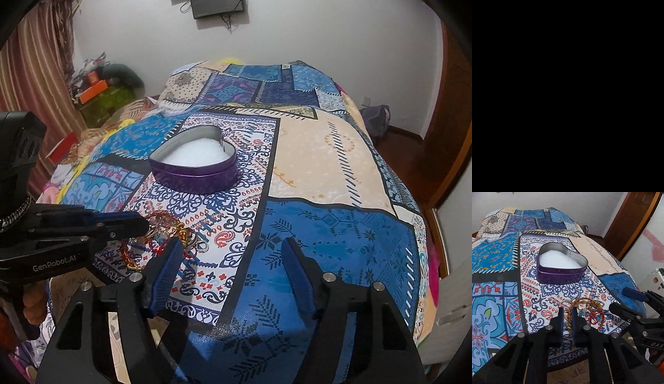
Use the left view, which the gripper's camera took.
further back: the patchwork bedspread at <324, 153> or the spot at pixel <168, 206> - the patchwork bedspread at <324, 153>
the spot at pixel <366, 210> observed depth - 0.152 metres
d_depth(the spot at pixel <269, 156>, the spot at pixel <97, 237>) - 0.128 metres
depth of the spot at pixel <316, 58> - 1.009 metres
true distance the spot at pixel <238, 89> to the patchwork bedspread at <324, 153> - 0.453 metres
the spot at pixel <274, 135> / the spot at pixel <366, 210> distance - 0.176 metres
